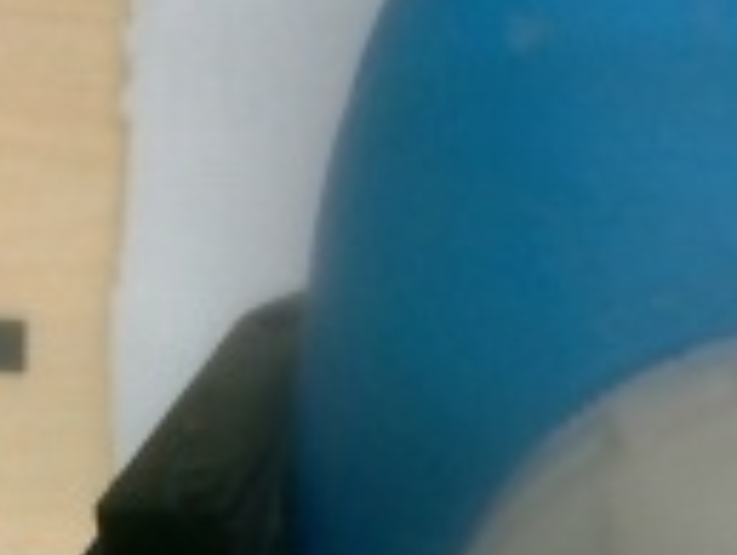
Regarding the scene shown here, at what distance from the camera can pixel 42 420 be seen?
0.53 metres

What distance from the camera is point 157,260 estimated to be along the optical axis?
0.50 m

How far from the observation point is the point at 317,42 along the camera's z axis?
484 mm

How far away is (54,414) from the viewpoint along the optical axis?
526 millimetres

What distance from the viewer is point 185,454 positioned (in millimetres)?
83

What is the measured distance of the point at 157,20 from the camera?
1.624 ft

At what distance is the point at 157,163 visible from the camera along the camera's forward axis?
19.66 inches
